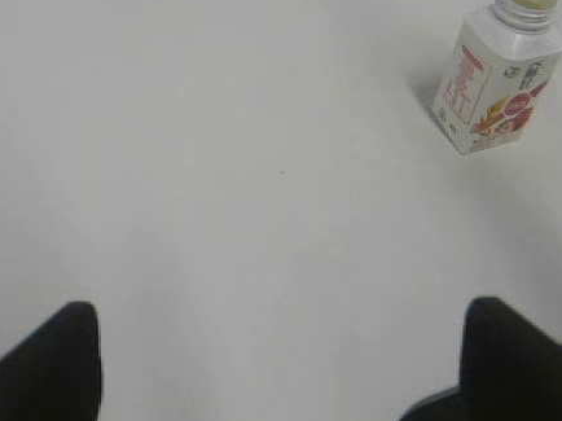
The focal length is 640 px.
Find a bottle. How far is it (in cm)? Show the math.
Pixel: (509, 49)
Edge pixels: (456, 46), (542, 89)
Apparent size = sqrt((542 - 456)^2 + (89 - 46)^2) = 96 px
True size ≈ 6.5 cm
Depth = focal length * true size / apparent size = 640 * 6.5 / 96 = 43.3 cm
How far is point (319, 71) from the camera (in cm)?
53.6
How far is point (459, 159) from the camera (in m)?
0.481
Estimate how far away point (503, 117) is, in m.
0.452
